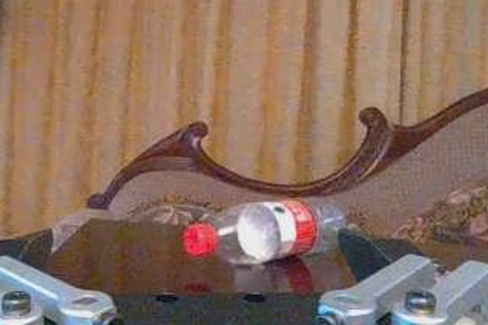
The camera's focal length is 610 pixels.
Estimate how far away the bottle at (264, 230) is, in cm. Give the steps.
Real size ≈ 6.2 cm
Endpoints: (262, 201), (267, 261)
Size in the image = √((267 - 262)² + (261 - 201)²) = 60 px
Distance = focal length · real size / size in the image = 610 · 6.2 / 60 = 63.0 cm
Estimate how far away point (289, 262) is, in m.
0.64
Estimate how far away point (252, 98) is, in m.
2.47
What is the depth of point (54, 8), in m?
2.55
